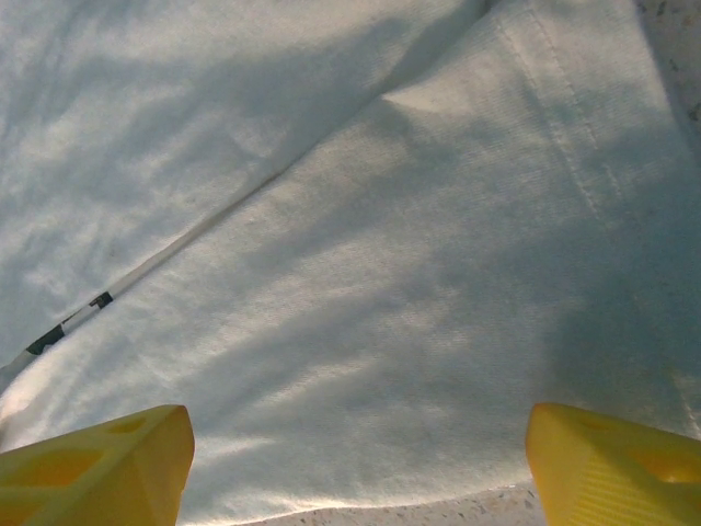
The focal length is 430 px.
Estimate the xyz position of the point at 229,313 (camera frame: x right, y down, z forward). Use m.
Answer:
(-0.045, 0.017, 0.156)

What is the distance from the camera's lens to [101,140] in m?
0.164

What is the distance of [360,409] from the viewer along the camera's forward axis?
0.141 m

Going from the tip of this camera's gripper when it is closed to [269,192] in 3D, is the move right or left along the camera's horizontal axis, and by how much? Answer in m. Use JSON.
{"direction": "left", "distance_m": 0.027}

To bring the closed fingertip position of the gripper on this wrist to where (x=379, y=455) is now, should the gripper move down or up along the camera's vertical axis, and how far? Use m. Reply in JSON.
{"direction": "down", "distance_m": 0.028}

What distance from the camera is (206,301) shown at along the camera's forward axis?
16.0 cm

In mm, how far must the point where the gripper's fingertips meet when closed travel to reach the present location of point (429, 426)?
46

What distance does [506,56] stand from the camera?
0.097 meters

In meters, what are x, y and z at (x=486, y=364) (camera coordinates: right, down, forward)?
(0.037, 0.027, 0.118)

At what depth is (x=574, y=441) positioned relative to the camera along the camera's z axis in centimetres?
7.4

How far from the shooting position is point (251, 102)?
0.426 ft

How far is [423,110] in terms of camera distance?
4.27 inches

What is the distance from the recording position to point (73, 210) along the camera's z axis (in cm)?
18.2

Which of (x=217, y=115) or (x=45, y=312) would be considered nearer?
(x=217, y=115)

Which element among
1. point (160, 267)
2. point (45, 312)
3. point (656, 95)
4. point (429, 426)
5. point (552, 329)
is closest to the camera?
point (656, 95)

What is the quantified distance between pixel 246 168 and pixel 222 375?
8.1 centimetres

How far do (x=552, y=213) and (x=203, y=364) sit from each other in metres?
0.136

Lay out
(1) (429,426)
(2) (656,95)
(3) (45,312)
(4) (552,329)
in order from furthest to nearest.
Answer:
(3) (45,312) > (1) (429,426) > (4) (552,329) > (2) (656,95)

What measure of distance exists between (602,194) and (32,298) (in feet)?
0.820

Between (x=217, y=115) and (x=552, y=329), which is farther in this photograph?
(x=217, y=115)

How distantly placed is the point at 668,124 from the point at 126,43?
0.162m

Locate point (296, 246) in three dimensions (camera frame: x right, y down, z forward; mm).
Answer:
(-18, -7, 136)

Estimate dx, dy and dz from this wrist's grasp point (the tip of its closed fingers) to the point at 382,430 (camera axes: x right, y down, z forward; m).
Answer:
(0.009, 0.018, 0.046)

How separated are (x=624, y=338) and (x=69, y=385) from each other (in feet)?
0.807

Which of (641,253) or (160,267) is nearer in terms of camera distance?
(641,253)

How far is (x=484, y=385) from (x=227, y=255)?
94mm

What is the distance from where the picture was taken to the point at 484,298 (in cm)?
11.3
